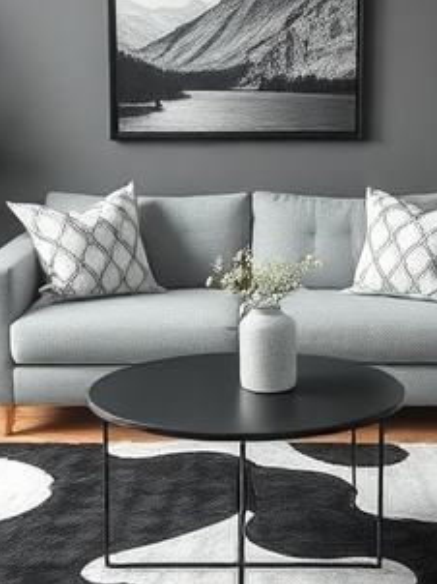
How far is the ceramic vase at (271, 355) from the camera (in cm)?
351.4
